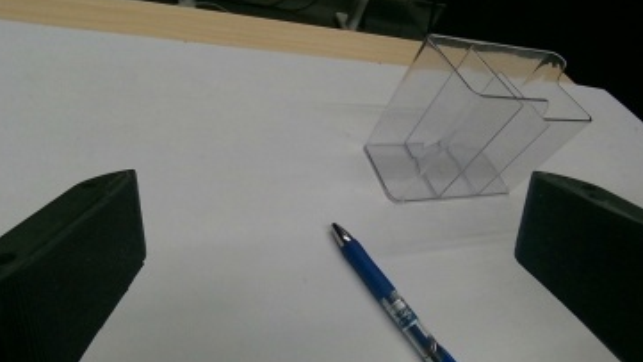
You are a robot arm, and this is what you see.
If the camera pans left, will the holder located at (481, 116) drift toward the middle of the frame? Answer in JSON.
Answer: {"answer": "no"}
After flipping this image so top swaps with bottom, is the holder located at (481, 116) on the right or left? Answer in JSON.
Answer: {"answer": "right"}
